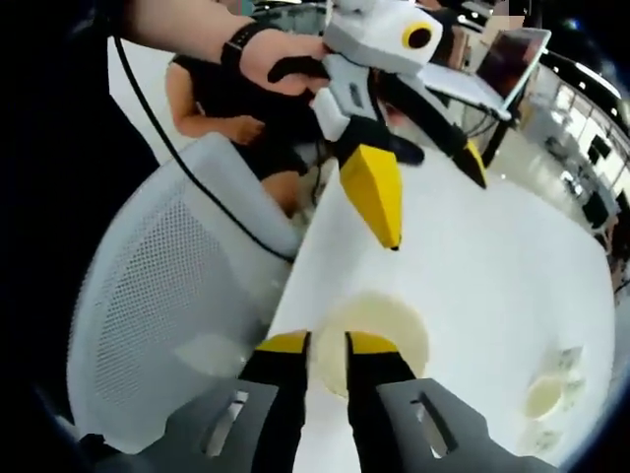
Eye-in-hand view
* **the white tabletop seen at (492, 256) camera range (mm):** 251
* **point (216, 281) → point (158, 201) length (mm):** 103
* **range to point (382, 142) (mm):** 100
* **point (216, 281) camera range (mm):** 199
